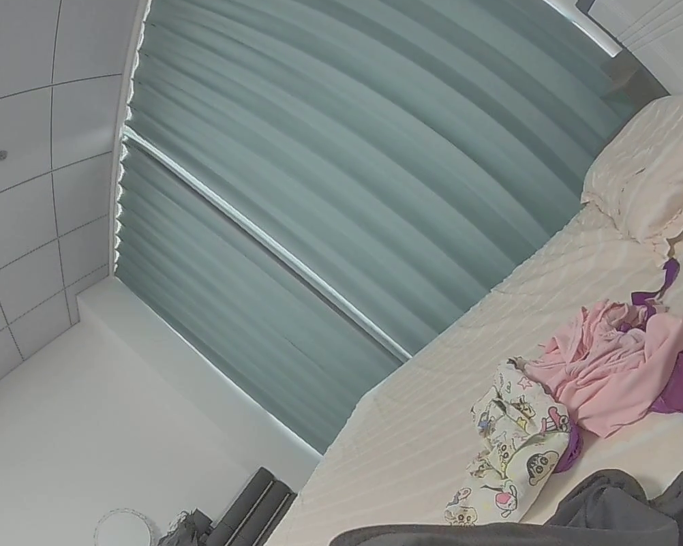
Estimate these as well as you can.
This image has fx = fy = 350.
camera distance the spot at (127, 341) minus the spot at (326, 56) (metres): 1.24
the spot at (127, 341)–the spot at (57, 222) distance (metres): 1.22
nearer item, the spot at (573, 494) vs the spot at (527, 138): spot at (573, 494)
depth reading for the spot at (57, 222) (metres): 2.31
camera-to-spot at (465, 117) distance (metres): 1.51
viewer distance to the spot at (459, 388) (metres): 0.93
